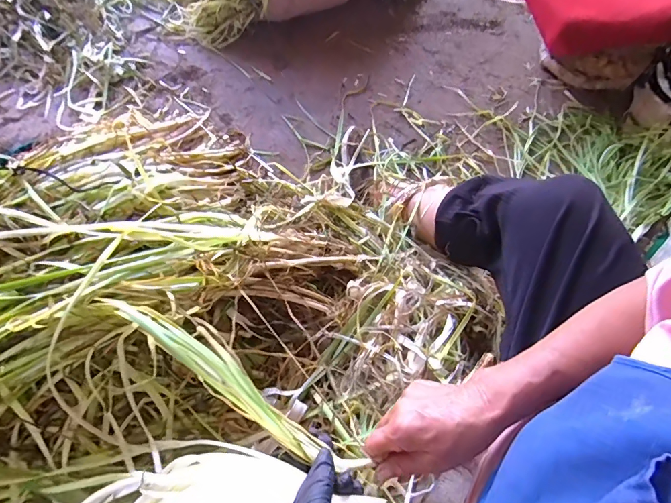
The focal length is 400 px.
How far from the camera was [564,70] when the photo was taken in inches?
45.18

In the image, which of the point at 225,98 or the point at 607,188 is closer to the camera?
the point at 607,188

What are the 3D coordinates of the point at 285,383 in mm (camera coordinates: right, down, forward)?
(-70, 189, 579)

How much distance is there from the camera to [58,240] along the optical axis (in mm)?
541

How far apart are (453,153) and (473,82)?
1.000ft

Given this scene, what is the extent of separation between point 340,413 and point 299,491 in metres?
0.176

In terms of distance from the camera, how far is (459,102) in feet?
3.606

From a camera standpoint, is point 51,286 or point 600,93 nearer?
point 51,286

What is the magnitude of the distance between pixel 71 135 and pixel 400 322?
57.7cm

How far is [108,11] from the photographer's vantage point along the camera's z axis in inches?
48.32

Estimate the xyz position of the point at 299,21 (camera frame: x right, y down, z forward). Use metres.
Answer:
(-0.103, -0.682, 1.195)

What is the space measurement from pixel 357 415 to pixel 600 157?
2.857 ft

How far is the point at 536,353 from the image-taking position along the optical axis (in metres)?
0.371

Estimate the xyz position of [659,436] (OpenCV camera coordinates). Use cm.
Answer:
(15.9, 9.1, 18.9)

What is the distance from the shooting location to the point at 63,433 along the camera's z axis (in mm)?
496

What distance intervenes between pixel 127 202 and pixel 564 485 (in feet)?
1.917

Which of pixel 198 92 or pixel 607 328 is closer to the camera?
pixel 607 328

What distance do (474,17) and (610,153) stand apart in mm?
691

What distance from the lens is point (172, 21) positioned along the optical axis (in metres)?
1.223

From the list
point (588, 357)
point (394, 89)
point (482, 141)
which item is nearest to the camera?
point (588, 357)

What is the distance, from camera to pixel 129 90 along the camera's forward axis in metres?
1.075

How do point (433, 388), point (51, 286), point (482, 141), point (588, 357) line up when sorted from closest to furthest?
point (588, 357), point (433, 388), point (51, 286), point (482, 141)

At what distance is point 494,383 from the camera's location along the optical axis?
0.369m
